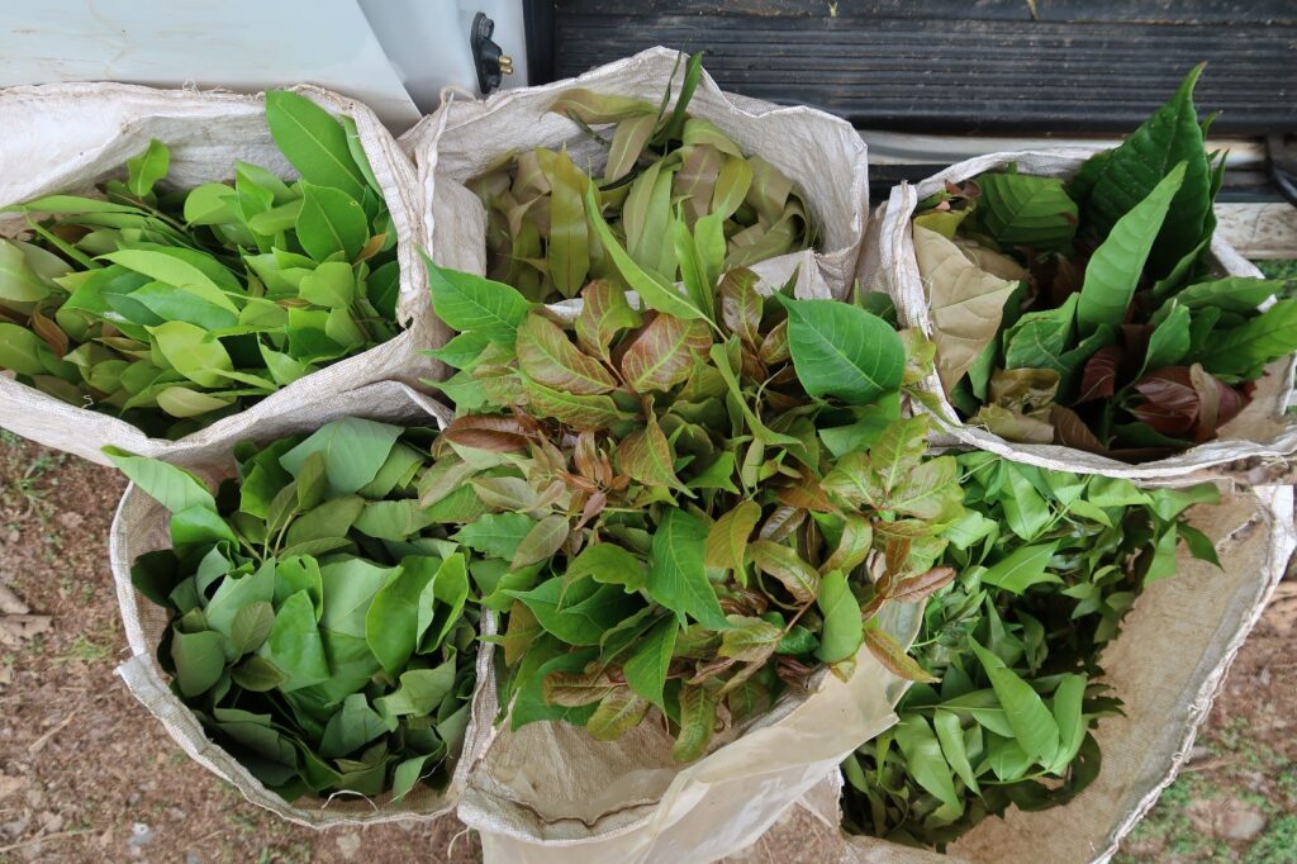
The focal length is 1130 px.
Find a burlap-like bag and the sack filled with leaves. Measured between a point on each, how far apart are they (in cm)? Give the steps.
Burlap-like bag: pixel (646, 79), depth: about 114.2 cm
Sack filled with leaves: pixel (684, 542), depth: about 88.7 cm
Difference in the image plane: about 44.6 cm
Depth difference = 114.2 - 88.7 = 25.5 cm
Distance = sqrt(difference in the image plane^2 + depth difference^2) = sqrt(44.6^2 + 25.5^2) = 51.4 cm
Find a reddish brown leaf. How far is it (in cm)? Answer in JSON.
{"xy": [664, 354], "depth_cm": 87.9}
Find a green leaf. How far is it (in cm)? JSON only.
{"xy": [1150, 170], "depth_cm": 100.8}
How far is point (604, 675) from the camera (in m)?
0.940
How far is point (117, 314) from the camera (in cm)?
104.4
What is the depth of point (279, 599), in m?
1.041
